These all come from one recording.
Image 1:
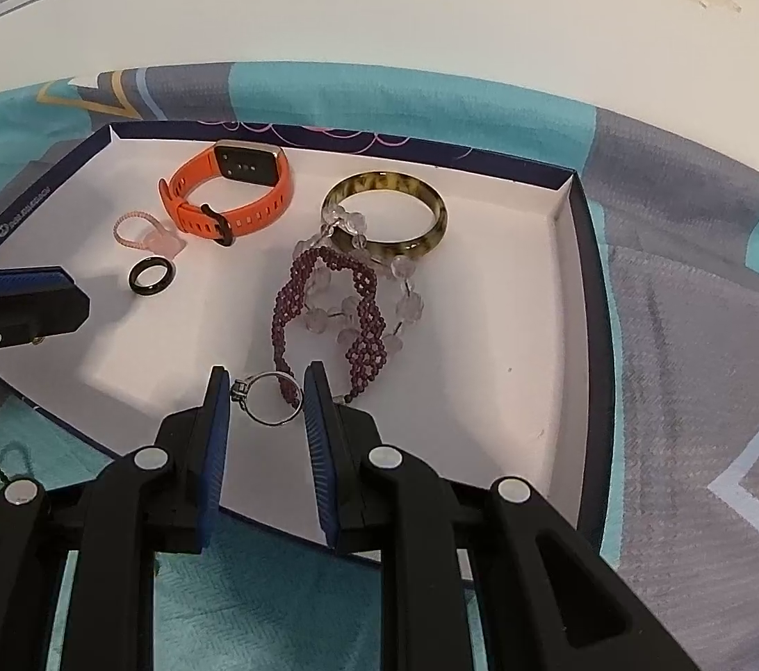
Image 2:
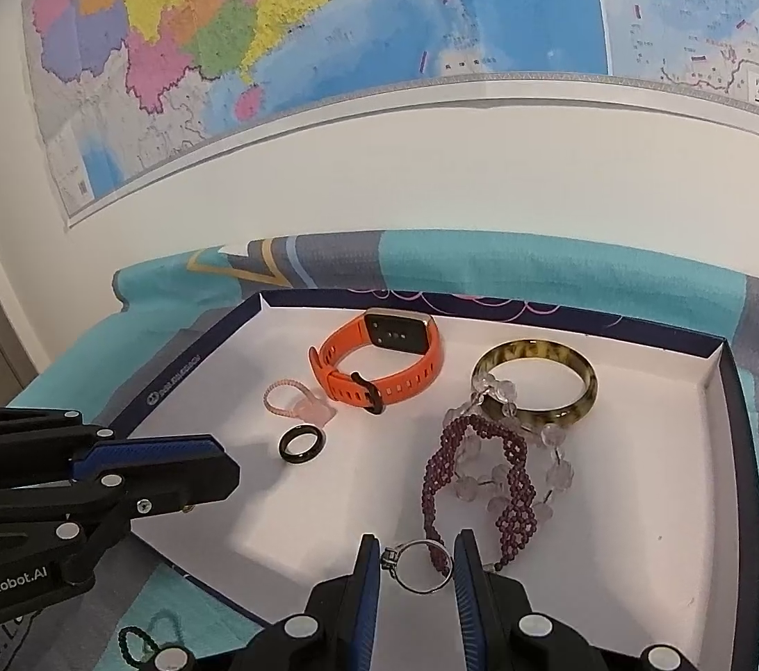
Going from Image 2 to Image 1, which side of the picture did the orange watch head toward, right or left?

Left.

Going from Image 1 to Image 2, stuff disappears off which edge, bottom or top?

Bottom.

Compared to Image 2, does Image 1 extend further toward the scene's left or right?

Right.

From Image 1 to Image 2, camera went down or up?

Up.

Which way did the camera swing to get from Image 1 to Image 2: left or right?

Left.

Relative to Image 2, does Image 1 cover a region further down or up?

Down.

